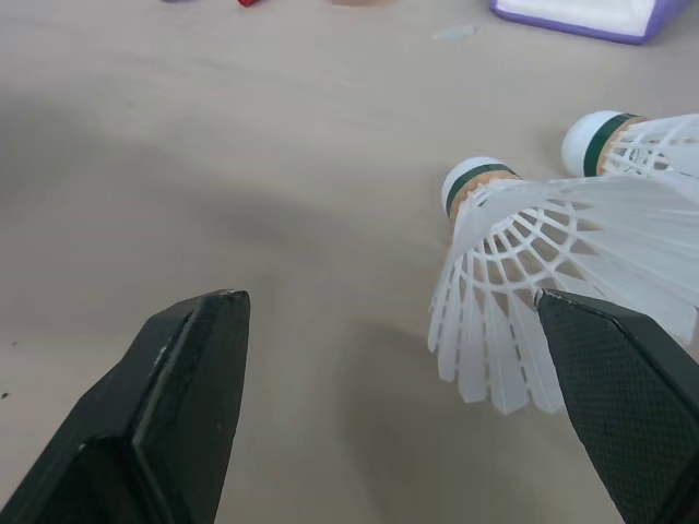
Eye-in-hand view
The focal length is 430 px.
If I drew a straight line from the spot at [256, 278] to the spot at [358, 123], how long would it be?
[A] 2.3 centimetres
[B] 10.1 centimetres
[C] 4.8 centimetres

B

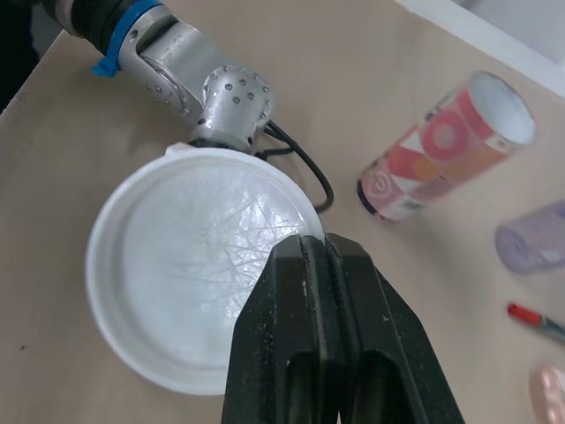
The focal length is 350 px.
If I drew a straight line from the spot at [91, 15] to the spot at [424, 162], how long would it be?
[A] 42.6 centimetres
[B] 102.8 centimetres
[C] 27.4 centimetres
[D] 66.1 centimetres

C

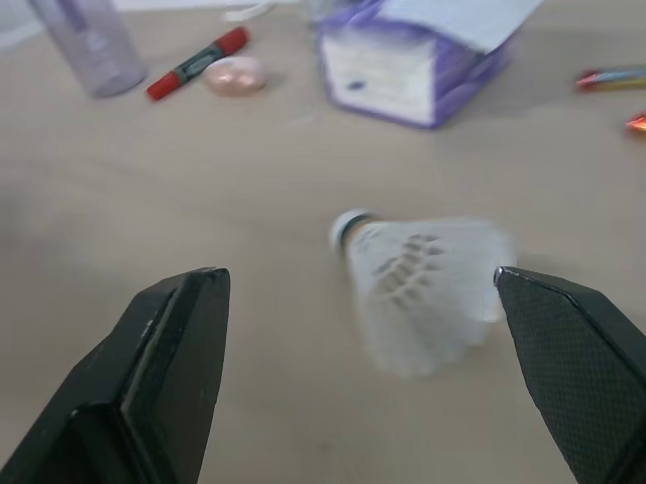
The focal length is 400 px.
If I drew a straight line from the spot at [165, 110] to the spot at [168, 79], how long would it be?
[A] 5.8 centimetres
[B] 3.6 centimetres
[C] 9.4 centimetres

B

